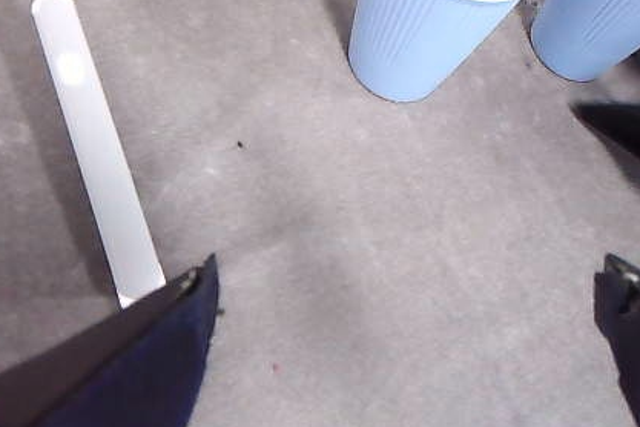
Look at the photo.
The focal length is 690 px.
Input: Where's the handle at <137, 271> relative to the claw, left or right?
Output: Left.
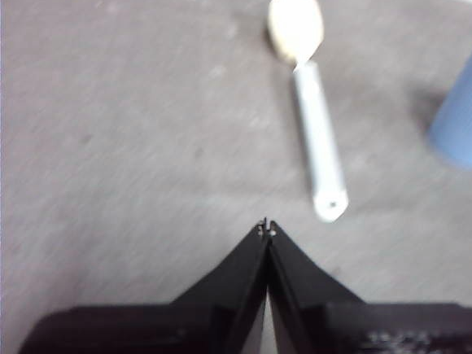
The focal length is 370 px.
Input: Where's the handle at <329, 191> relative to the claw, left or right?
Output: Right.
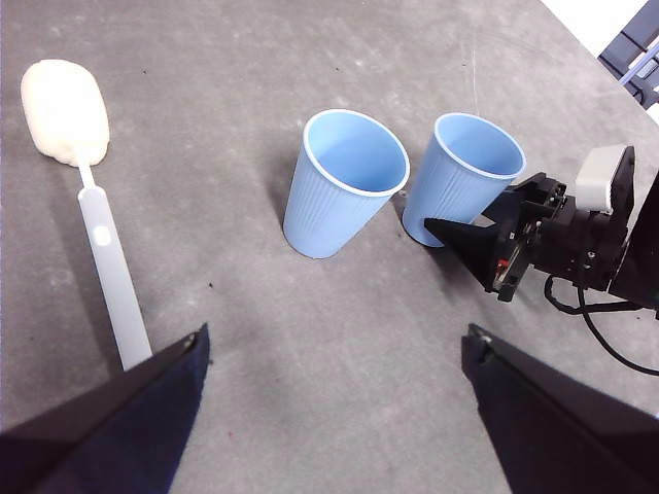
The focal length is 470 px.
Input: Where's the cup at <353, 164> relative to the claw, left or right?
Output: Right.
